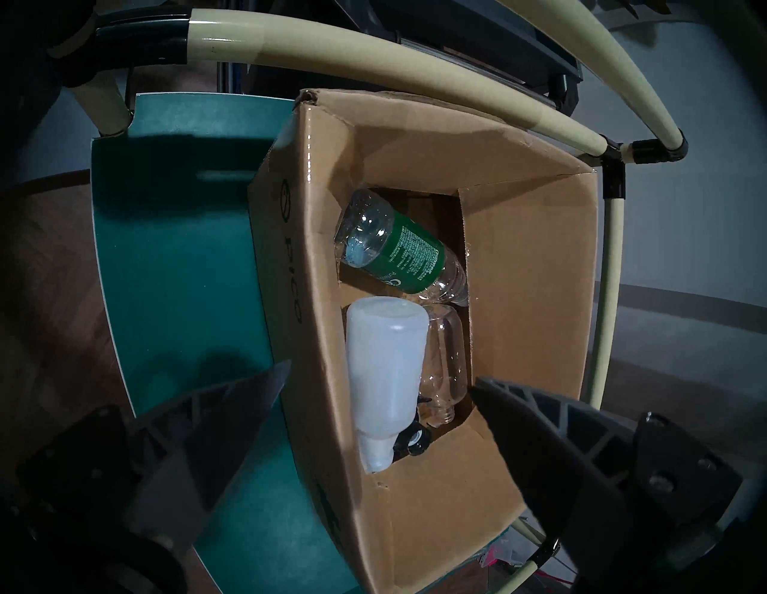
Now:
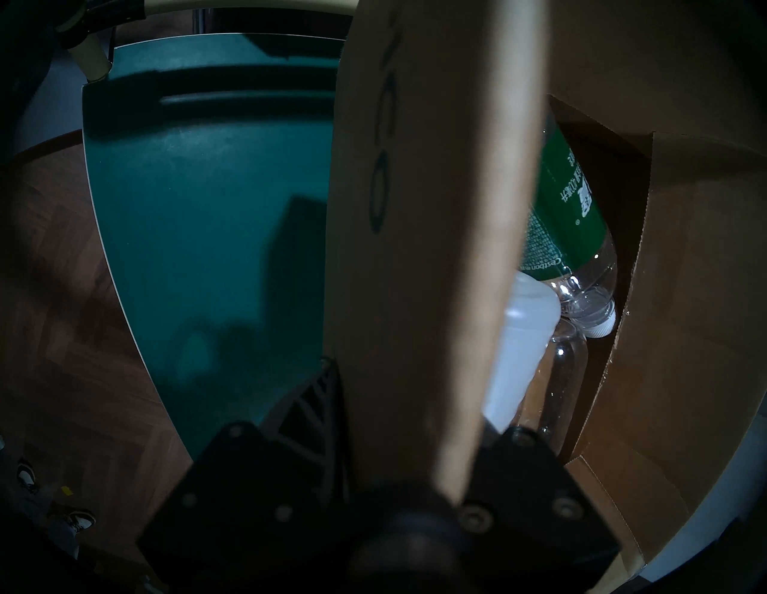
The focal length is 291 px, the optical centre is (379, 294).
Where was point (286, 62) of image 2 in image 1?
hidden
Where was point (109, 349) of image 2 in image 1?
[103, 403]
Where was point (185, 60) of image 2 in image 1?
[229, 126]
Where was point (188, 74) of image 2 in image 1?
[234, 145]
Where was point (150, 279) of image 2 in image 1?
[172, 391]
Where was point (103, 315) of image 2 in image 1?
[99, 366]
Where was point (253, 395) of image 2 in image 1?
[280, 512]
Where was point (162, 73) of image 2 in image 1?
[200, 139]
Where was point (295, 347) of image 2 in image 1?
hidden
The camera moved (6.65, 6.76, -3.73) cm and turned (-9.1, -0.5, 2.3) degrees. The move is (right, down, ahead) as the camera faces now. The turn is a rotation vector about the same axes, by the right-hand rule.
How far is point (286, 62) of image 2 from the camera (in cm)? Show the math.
In image 1: hidden, so can't triangulate
Estimated depth ≈ 28.7 cm
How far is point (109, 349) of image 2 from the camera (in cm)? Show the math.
In image 1: (103, 403)
Lens distortion: too large to triangulate
Estimated depth ≈ 86.2 cm
